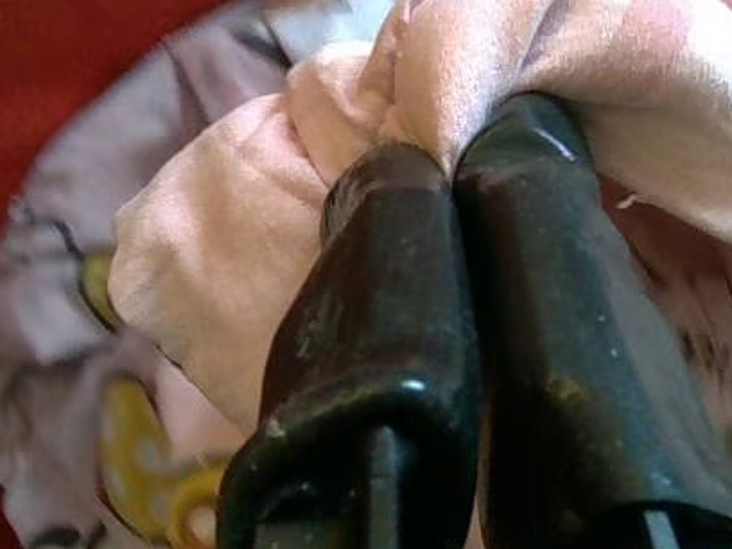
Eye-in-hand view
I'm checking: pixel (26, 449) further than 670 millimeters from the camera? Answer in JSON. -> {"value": false}
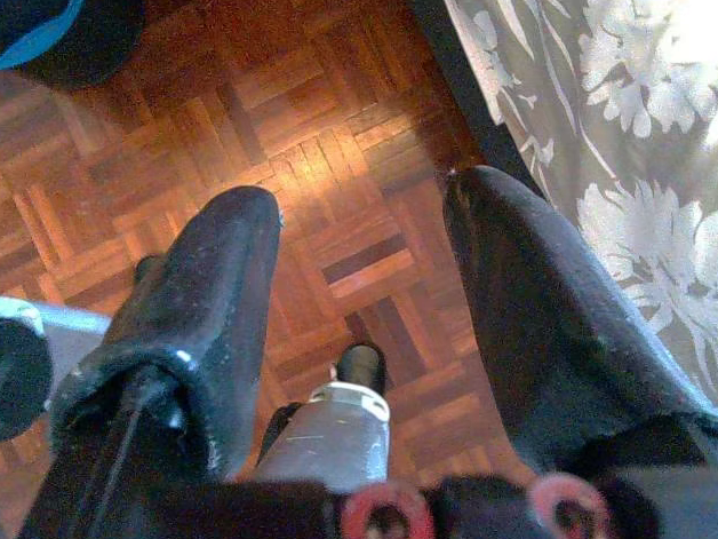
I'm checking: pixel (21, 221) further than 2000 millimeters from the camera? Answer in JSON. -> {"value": false}
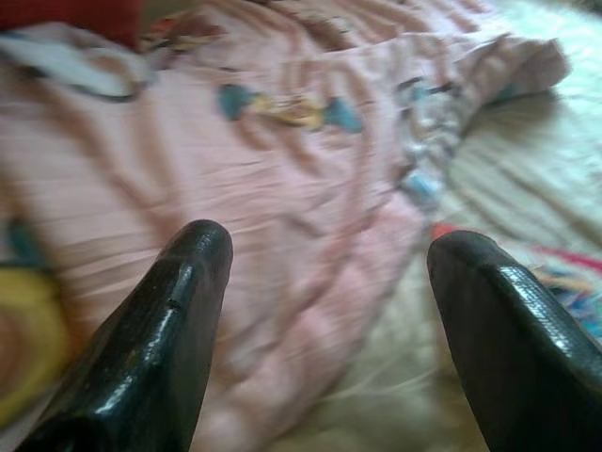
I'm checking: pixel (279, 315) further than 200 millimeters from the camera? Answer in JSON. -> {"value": true}
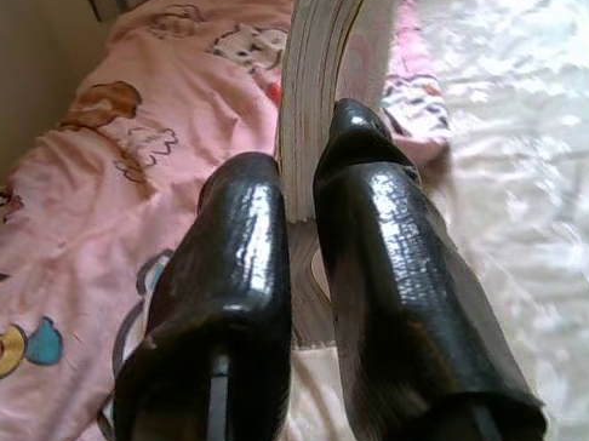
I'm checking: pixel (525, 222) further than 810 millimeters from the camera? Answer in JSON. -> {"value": false}
